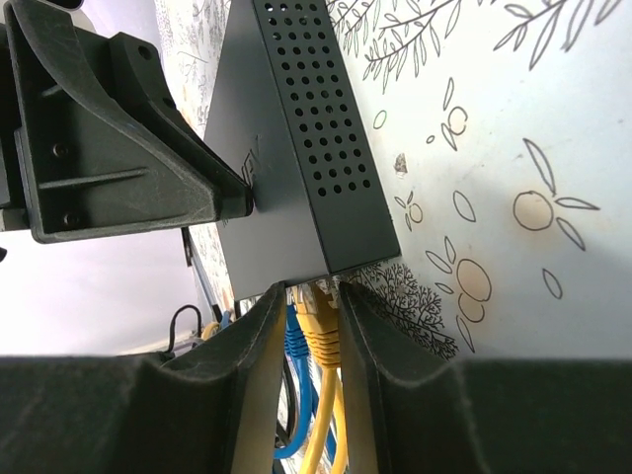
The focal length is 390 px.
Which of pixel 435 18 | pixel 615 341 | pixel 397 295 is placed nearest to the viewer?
pixel 615 341

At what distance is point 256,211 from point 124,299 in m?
0.672

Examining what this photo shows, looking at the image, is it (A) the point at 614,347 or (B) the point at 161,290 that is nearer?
(A) the point at 614,347

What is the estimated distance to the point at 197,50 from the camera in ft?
1.030

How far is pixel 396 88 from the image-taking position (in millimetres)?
103

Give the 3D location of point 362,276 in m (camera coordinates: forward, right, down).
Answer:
(0.142, 0.017, 0.013)

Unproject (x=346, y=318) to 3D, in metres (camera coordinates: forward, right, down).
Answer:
(0.112, 0.009, 0.022)

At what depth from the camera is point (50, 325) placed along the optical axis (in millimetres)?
677

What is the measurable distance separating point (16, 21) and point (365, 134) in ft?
0.495

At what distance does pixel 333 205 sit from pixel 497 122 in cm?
4.9

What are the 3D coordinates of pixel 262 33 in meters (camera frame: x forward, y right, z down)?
(0.117, -0.016, -0.063)

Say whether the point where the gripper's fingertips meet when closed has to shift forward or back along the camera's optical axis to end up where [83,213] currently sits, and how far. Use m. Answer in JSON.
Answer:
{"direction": "forward", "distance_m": 0.020}

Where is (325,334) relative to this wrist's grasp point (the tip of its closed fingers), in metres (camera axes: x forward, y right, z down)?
(0.003, 0.005, 0.017)

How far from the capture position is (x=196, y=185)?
146 millimetres

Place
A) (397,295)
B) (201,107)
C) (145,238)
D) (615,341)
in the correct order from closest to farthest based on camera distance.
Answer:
1. (615,341)
2. (397,295)
3. (201,107)
4. (145,238)

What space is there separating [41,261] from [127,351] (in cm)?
26.4

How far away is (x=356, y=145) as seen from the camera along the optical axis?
0.119 metres

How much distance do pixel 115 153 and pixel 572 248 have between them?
0.532ft

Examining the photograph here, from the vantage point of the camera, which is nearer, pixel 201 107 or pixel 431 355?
pixel 431 355

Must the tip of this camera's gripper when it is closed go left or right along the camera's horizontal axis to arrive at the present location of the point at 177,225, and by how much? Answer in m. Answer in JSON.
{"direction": "left", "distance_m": 0.053}

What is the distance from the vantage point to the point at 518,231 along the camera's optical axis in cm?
7.9

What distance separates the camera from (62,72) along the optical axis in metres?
0.151

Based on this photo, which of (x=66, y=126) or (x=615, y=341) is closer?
(x=615, y=341)

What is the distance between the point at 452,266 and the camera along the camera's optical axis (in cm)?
9.8

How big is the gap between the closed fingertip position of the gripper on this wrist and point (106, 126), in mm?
109

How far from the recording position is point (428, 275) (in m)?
0.108

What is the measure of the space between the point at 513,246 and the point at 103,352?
2.775ft
